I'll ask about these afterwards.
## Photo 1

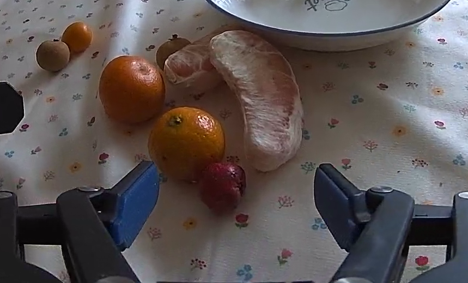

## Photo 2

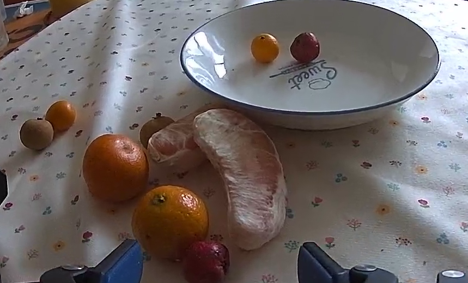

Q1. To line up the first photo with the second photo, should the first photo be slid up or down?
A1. Down.

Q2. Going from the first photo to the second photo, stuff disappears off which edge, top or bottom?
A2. Bottom.

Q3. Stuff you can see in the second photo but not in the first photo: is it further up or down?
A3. Up.

